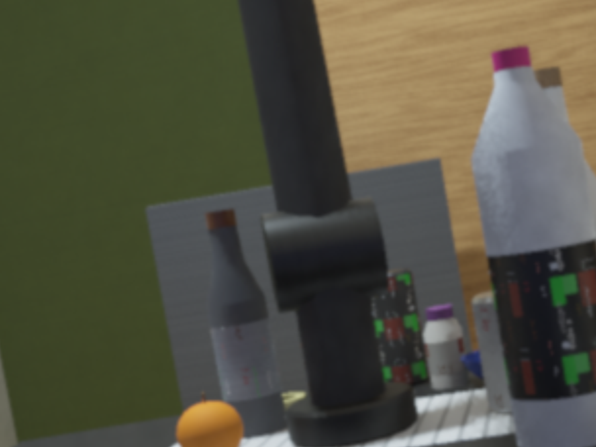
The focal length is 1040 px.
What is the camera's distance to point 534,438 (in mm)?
784

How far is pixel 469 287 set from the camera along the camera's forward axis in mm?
2886

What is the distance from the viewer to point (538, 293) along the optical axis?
0.77 metres

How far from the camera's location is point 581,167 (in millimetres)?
783

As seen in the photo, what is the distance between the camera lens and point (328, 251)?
940mm

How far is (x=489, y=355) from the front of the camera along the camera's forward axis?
940mm

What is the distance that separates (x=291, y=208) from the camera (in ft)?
3.17

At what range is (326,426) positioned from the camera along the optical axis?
36.62 inches
